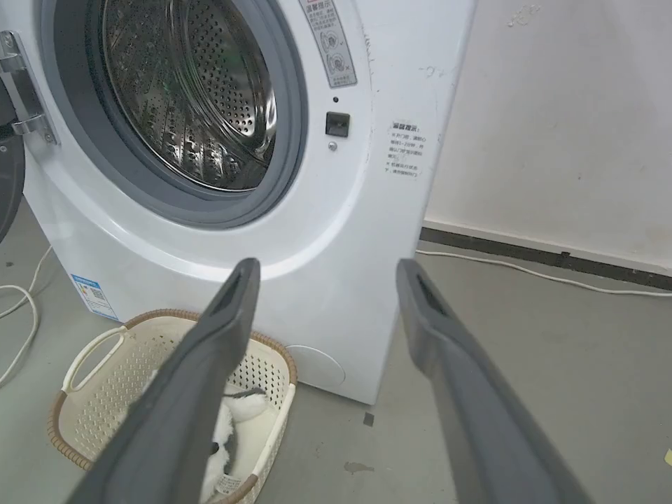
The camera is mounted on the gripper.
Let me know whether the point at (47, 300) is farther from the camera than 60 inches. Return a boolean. False
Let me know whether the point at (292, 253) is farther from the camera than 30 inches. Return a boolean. False
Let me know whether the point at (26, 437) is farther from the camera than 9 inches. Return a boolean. True
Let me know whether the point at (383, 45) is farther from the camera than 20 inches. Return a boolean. False
